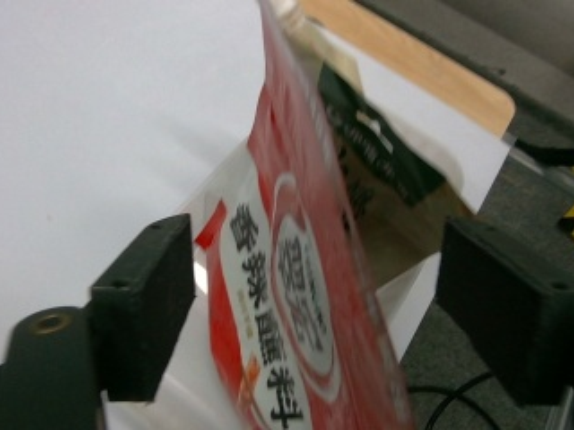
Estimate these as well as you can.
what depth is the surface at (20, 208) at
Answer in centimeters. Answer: Depth: 29.4cm.
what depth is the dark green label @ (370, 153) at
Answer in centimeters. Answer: Depth: 19.6cm.
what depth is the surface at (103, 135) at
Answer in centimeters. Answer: Depth: 33.0cm.
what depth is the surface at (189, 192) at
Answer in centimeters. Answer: Depth: 32.0cm.
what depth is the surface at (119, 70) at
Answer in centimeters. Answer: Depth: 36.1cm.
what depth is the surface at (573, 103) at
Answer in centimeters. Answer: Depth: 133.6cm.
